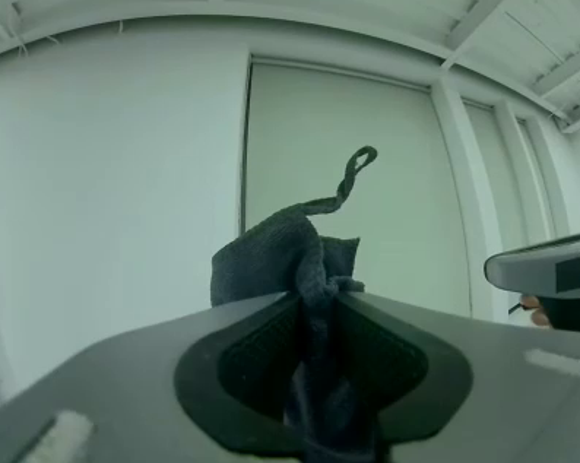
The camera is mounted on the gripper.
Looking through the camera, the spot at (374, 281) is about 121.3 cm away.
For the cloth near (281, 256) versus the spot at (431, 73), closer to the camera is the cloth near (281, 256).
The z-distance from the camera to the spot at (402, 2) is 88.7 cm.
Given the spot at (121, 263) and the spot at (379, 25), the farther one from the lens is the spot at (379, 25).
